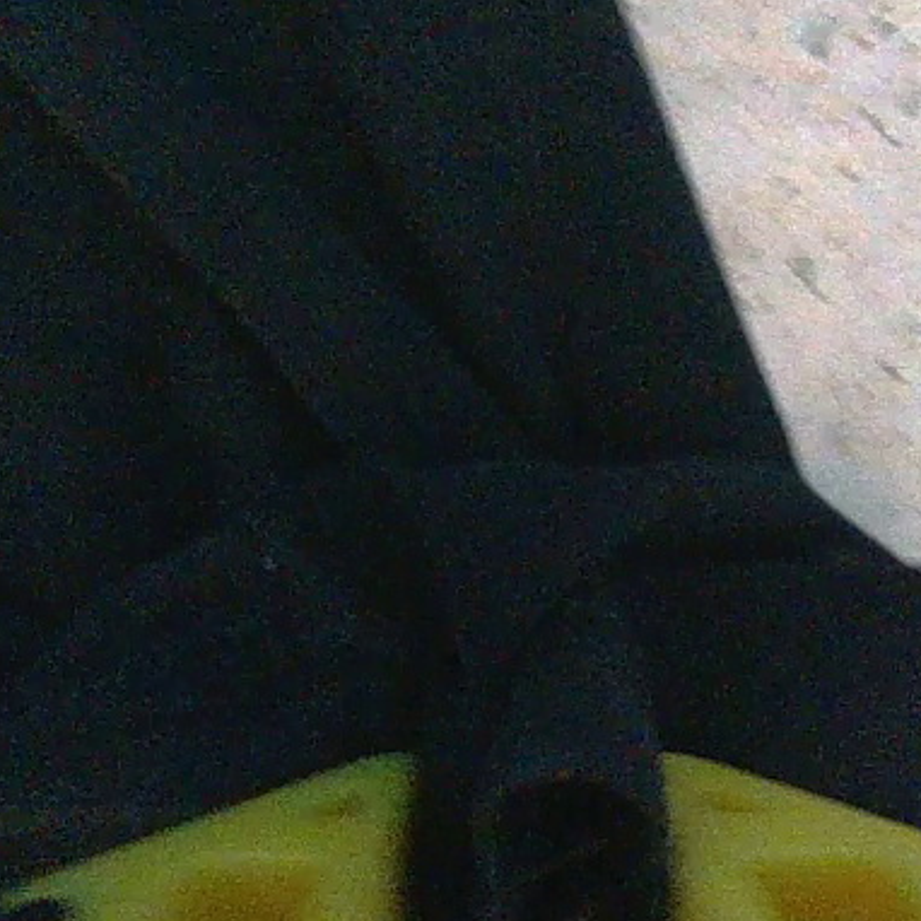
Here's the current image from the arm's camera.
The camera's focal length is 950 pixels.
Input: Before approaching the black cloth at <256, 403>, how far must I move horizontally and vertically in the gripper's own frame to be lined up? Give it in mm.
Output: left: 37, up: 21
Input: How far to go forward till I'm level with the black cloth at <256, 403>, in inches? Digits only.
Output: 2.0
